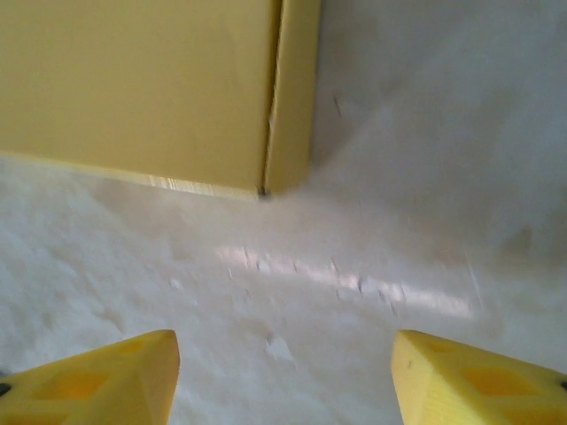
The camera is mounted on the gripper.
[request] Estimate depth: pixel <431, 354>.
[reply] About 7.5cm
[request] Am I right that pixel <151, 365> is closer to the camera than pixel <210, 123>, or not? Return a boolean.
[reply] True
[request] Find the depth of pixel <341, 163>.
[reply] About 13.5cm
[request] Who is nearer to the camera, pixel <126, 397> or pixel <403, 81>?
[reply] Pixel <126, 397>
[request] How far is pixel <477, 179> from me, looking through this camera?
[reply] About 11.9cm
